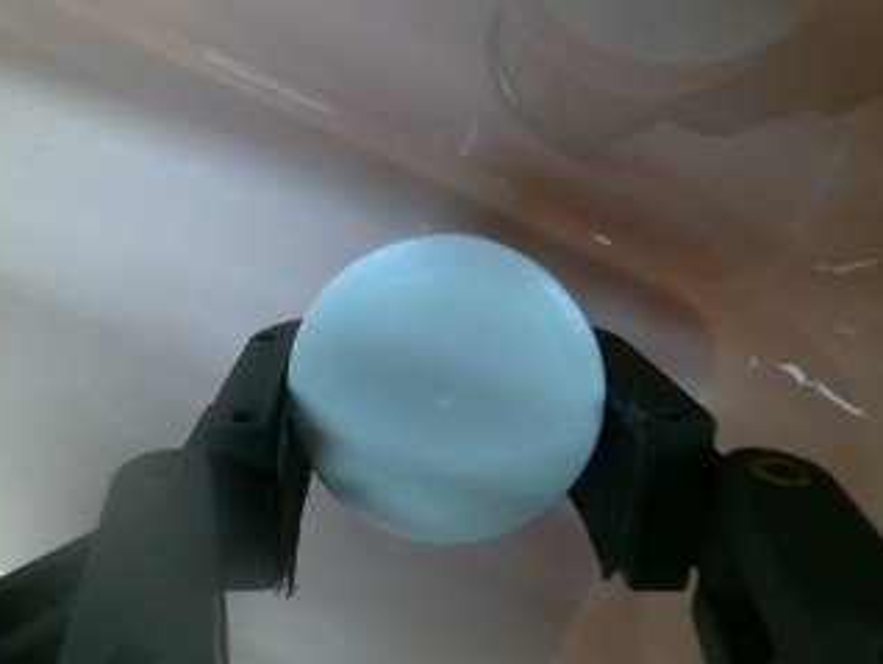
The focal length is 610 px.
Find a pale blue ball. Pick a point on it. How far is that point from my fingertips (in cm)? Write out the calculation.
Where the fingertips would meet: at (424, 368), depth ≈ 11.2 cm
Pale blue ball: at (445, 404), depth ≈ 7.8 cm
Ahead = object depth - fingertip depth = 7.8 - 11.2 = -3.4 cm
Right of the fingertips ≈ 0.0 cm
Down from the fingertips ≈ 0.3 cm
Distance = sqrt(ahead^2 + right^2 + down^2) = sqrt((-3.4)^2 + 0.0^2 + 0.3^2) = 3.4 cm
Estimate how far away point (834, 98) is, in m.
0.129
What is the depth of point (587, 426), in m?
0.078
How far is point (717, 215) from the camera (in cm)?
13.5
